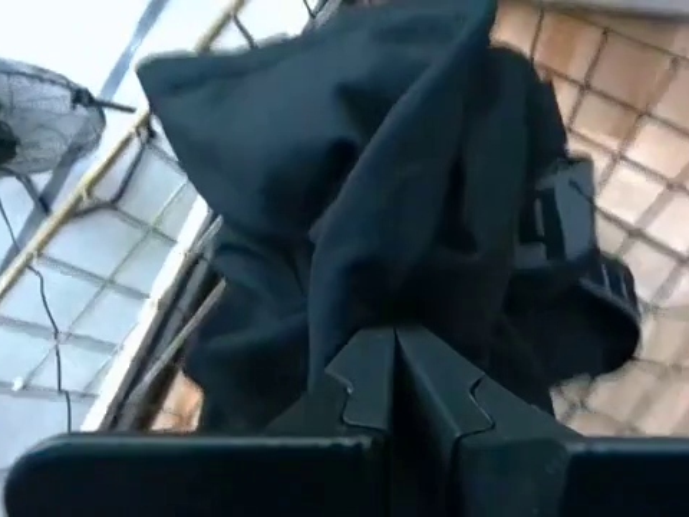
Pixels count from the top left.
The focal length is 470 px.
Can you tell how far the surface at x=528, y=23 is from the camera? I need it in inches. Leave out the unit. 10.8
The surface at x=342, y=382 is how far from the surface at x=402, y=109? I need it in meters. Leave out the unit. 0.066
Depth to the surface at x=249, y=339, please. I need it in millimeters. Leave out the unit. 131
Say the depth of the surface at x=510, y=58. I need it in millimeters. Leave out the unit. 129
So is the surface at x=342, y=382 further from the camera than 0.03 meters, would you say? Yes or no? Yes
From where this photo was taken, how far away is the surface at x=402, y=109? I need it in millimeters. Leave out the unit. 108
